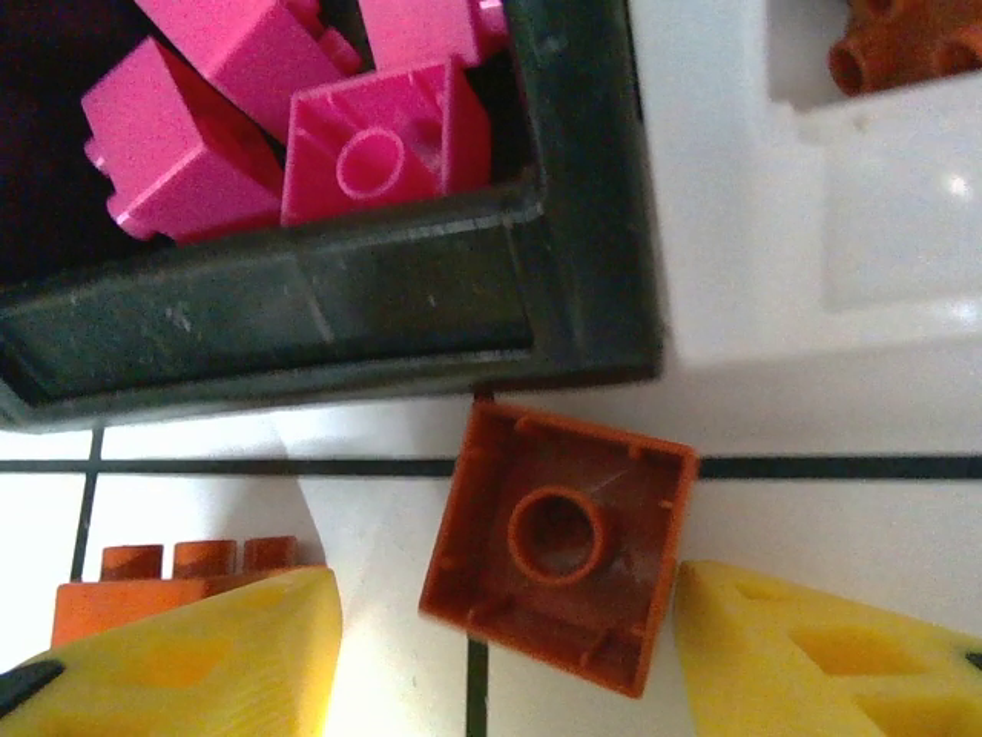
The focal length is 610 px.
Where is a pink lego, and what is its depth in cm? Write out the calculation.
Pixel: (195, 175)
Opposite edges: (116, 223), (233, 106)
Size in the image = sqrt((233 - 116)^2 + (223 - 106)^2) = 165 px
True size ≈ 3.2 cm
Depth = focal length * true size / size in the image = 610 * 3.2 / 165 = 11.8 cm
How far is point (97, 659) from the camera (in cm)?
6.4
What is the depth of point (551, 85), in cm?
5.6
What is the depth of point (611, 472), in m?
0.099
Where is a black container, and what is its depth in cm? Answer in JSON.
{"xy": [516, 283], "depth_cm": 7.1}
